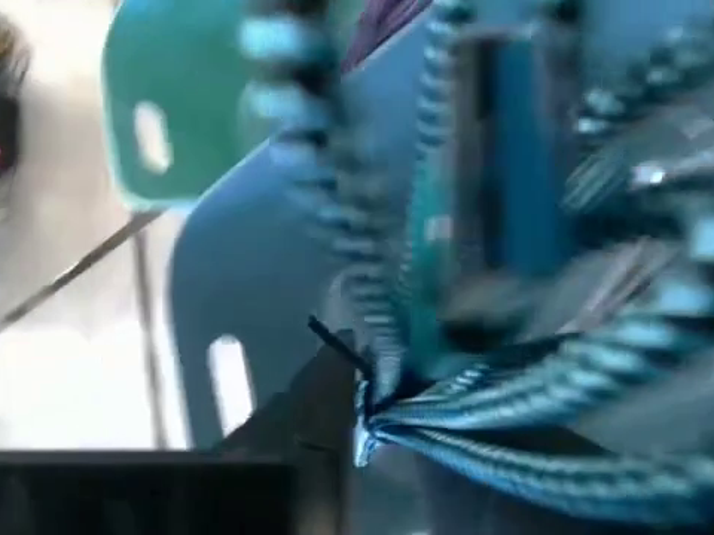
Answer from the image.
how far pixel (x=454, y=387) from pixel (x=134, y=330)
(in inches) Straight line: 85.9 in.
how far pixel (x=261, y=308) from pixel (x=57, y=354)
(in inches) Straight line: 99.7 in.
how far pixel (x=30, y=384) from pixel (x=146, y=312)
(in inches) Straight line: 40.1 in.
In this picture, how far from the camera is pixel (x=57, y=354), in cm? Somewhere near 234.4 cm.
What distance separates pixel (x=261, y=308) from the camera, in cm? Roughly 29.9 cm from the viewpoint.
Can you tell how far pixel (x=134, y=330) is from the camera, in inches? Estimated at 79.5 in.
